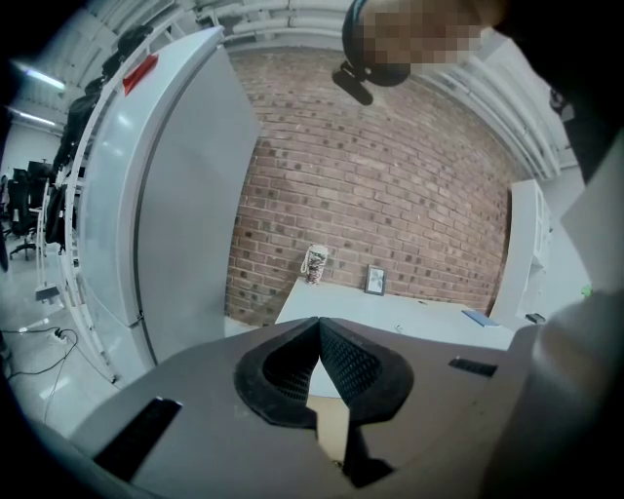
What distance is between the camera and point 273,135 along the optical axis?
0.692 meters

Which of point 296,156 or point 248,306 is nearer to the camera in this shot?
point 296,156

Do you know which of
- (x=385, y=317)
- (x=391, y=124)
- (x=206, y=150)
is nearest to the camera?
(x=206, y=150)

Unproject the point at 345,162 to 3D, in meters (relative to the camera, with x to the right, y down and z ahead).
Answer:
(0.170, -0.447, 0.705)

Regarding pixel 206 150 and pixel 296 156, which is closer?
pixel 206 150

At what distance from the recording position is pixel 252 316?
794 millimetres

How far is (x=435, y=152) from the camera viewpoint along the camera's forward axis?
0.682 meters

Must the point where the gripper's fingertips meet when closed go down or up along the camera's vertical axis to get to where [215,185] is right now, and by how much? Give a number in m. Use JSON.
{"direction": "up", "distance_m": 0.279}

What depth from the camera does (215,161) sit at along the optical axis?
0.417m

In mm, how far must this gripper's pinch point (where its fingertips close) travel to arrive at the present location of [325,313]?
381

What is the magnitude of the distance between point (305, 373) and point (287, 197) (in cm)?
74.1

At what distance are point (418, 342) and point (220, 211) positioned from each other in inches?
26.58

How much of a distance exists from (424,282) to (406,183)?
596mm

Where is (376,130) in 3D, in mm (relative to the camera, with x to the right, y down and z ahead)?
(366, -677, 680)

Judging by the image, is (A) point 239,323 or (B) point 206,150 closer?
(B) point 206,150

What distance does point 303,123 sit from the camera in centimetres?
68.3

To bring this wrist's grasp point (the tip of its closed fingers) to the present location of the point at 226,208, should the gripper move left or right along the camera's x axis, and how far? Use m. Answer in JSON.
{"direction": "left", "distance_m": 0.384}

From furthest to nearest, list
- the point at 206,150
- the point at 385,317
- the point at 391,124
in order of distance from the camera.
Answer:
1. the point at 391,124
2. the point at 385,317
3. the point at 206,150

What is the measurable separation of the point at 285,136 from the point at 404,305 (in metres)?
1.083

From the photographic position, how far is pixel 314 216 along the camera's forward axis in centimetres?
73.6

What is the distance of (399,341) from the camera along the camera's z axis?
0.066 m

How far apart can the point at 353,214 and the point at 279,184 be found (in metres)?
0.415

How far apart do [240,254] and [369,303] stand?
69.4 cm

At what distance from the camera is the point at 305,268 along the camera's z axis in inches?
25.97

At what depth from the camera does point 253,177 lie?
71.8 cm

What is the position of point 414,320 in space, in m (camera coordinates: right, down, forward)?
(0.410, 0.298, 0.490)

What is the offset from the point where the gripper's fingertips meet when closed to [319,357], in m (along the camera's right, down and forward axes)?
(-0.003, 0.034, -0.010)
